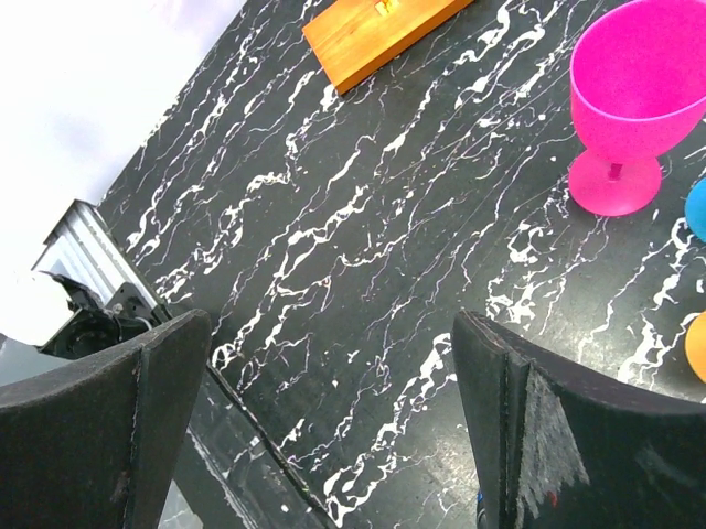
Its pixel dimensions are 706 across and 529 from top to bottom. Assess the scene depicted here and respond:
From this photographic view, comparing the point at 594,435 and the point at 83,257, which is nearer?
the point at 594,435

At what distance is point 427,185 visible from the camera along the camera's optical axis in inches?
18.56

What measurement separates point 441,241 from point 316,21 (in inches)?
13.90

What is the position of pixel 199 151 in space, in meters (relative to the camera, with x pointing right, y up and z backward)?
(-0.227, 0.172, -0.633)

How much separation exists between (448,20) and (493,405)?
1.728 feet

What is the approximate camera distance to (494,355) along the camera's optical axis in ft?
0.355

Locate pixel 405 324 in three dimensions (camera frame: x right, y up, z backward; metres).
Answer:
(0.053, -0.057, -0.444)

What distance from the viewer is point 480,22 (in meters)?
0.494

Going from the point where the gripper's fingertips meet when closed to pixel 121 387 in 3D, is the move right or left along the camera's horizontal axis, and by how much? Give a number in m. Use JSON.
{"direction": "left", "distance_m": 0.040}

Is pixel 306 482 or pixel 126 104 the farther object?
pixel 126 104

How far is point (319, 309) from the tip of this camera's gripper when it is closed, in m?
0.342

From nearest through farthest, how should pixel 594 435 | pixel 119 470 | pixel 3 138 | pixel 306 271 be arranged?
pixel 594 435
pixel 119 470
pixel 306 271
pixel 3 138

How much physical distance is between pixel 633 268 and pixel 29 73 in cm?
74.8

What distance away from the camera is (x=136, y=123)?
693mm

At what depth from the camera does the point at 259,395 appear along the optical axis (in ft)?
1.617

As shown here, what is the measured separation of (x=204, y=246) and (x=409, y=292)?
296mm

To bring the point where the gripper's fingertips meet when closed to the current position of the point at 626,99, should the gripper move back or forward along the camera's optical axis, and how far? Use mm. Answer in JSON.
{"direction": "forward", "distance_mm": 169}

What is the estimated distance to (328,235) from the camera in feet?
1.667

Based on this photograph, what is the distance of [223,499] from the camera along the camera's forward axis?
478 millimetres

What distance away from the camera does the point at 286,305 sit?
19.96 inches

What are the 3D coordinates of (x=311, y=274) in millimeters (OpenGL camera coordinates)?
(-49, -7, -503)

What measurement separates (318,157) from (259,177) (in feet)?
0.288

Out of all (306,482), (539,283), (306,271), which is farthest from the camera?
(306,271)

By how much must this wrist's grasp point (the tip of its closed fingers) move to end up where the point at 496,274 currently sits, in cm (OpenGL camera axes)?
(14.6, 1.1, -27.0)

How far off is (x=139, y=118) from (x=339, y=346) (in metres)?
0.513

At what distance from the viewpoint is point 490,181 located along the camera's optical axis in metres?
0.444

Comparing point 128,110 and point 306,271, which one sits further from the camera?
point 128,110
